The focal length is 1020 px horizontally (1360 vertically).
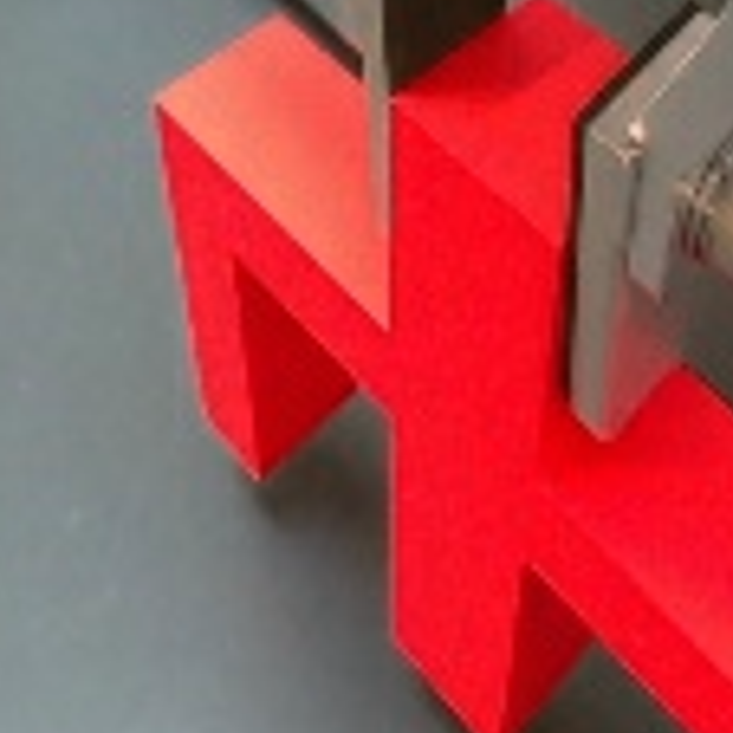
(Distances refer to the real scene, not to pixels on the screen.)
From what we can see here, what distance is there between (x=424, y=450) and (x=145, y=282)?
5.40 inches

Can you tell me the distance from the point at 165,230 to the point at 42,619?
9.5 cm

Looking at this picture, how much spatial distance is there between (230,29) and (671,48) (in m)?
0.24

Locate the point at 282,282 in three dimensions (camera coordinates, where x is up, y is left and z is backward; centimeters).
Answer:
(1.1, 1.4, -18.2)

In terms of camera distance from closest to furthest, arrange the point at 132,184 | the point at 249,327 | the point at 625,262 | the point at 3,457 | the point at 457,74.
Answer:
the point at 625,262
the point at 457,74
the point at 249,327
the point at 3,457
the point at 132,184

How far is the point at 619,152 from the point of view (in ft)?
0.36

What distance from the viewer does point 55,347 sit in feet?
0.89

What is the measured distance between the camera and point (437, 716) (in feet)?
0.71

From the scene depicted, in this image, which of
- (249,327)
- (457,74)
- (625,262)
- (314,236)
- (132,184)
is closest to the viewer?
(625,262)

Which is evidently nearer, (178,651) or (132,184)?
(178,651)

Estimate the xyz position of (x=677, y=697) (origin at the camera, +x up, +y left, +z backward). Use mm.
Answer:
(-35, -44, -137)

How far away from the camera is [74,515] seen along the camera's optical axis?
0.25 meters

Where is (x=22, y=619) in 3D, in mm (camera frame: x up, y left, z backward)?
(-43, 77, -232)

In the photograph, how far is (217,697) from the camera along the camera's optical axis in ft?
0.72

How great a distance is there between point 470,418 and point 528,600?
30mm

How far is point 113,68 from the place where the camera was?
1.080 ft

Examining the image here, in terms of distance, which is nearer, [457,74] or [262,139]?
[457,74]

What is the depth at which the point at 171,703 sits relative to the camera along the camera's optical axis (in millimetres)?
220

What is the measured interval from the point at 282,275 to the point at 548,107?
6.1 cm

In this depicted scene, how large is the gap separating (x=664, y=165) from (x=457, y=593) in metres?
0.08

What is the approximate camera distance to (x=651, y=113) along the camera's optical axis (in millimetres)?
109

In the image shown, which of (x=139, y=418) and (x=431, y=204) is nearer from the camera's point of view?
(x=431, y=204)

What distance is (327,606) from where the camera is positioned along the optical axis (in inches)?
9.08
